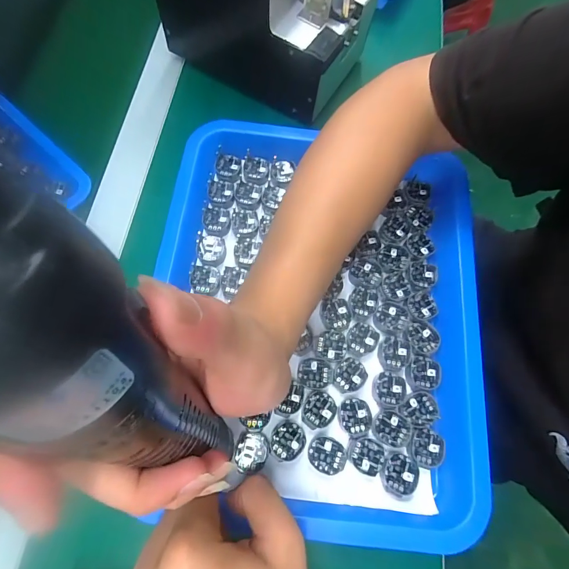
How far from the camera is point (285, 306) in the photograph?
0.621 feet

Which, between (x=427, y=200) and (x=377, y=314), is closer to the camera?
(x=377, y=314)

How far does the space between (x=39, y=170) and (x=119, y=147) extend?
15.8 centimetres

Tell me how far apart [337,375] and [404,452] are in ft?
0.247

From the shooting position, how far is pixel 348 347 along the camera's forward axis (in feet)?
0.965

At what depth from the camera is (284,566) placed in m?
0.179

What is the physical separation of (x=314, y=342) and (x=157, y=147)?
371 mm

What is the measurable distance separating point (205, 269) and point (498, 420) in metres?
0.337

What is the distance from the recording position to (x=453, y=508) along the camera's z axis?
246 millimetres

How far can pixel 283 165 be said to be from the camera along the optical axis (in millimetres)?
345

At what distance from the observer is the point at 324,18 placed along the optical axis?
31.0 centimetres

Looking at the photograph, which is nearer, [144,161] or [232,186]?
[232,186]

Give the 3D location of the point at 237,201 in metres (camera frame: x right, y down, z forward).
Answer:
(-0.044, -0.078, 0.330)

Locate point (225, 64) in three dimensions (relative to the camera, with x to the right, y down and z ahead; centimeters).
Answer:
(-6.1, -22.9, 36.6)

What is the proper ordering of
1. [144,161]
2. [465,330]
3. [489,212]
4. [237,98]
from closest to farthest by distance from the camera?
[465,330] → [237,98] → [144,161] → [489,212]

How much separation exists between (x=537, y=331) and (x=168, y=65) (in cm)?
46.3

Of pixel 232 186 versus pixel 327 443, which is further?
pixel 232 186

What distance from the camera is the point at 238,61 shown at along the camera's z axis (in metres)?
0.357

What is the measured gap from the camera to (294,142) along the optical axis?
33.5cm

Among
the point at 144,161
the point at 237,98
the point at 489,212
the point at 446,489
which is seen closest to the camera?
the point at 446,489

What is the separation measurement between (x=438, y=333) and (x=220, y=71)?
1.134ft

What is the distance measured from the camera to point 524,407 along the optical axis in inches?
12.58

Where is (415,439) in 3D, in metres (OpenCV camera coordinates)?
(0.102, 0.120, 0.273)
